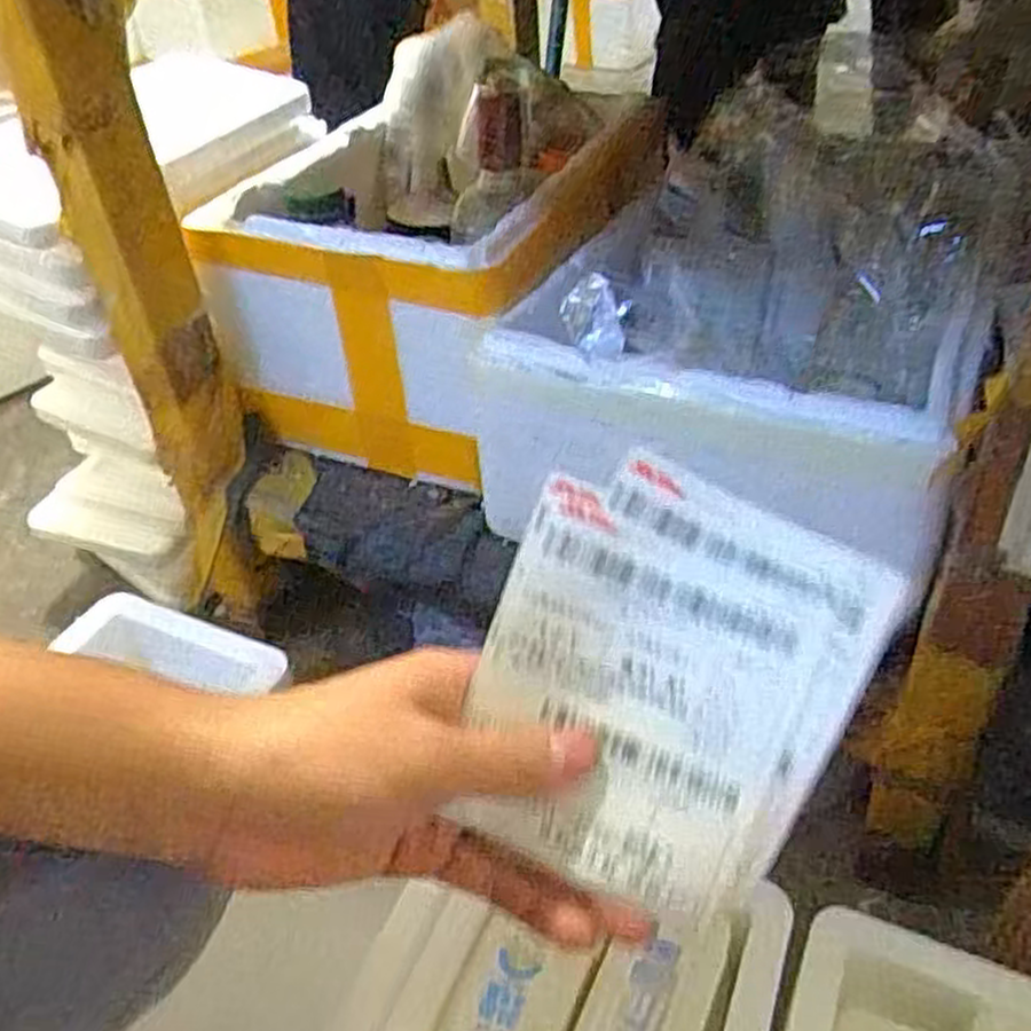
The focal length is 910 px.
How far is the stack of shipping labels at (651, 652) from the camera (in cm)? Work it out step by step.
Opposite edges: (749, 502), (568, 879)
True size ≈ 13.6 cm
Size in the image = √((749 − 568)² + (879 − 502)²) = 418 px
Distance = focal length × true size / size in the image = 910 × 13.6 / 418 = 29.6 cm
